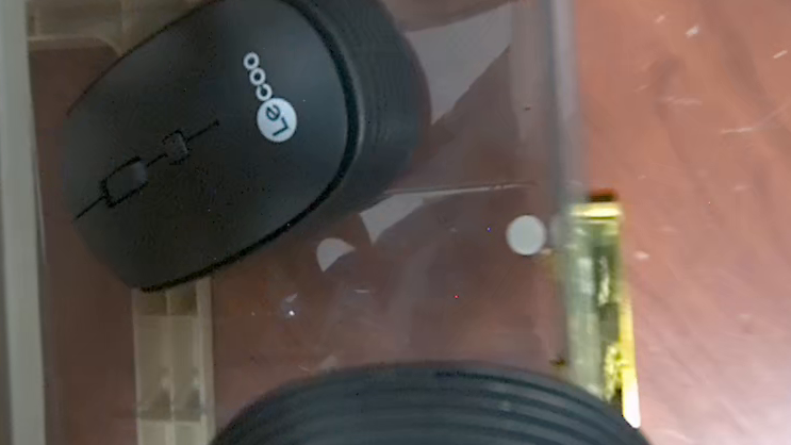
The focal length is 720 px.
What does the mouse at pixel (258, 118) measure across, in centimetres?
5.6 centimetres
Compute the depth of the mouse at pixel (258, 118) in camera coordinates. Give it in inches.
6.8 inches
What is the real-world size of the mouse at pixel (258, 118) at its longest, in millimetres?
101 millimetres
